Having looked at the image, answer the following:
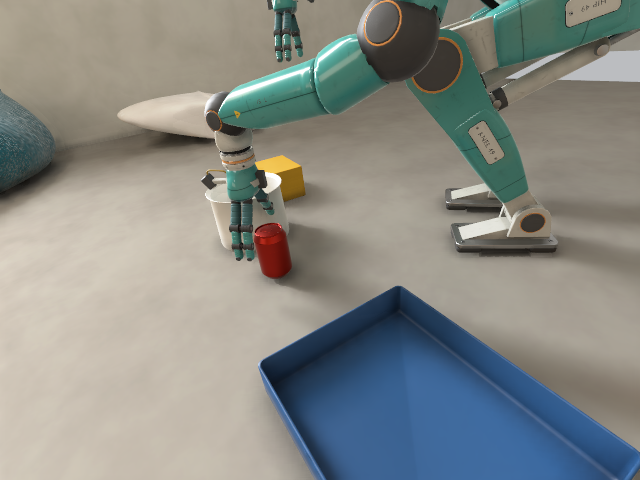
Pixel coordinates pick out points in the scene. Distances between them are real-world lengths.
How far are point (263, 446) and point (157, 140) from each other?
2.111 m

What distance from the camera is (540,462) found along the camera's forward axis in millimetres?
375

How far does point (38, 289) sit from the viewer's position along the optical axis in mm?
802

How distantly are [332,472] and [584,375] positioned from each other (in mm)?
367

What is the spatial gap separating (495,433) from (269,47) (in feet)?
9.311

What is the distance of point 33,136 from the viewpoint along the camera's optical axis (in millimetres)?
1610

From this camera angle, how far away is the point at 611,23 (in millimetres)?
480

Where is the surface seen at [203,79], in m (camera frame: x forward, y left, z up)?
(2.426, 0.847, 1.167)

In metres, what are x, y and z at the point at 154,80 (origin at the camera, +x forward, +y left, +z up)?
(2.273, 1.128, 1.087)

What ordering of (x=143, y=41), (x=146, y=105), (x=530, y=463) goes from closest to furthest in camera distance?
1. (x=530, y=463)
2. (x=146, y=105)
3. (x=143, y=41)

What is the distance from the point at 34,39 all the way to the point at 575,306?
2754 millimetres

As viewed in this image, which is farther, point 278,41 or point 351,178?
point 351,178

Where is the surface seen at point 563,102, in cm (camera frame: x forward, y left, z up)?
(173.4, -126.6, 71.5)

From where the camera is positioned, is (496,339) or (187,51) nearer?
(496,339)

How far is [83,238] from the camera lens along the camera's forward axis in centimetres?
101.3

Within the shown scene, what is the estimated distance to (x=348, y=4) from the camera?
2772 mm

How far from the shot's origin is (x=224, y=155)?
0.572m

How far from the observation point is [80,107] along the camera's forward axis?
6.965ft

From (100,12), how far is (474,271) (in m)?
2.538

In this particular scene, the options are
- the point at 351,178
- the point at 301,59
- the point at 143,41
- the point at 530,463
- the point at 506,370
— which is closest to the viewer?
the point at 530,463

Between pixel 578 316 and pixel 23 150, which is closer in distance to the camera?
pixel 578 316

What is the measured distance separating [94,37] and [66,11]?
0.163m

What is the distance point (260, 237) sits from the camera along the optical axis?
0.675m
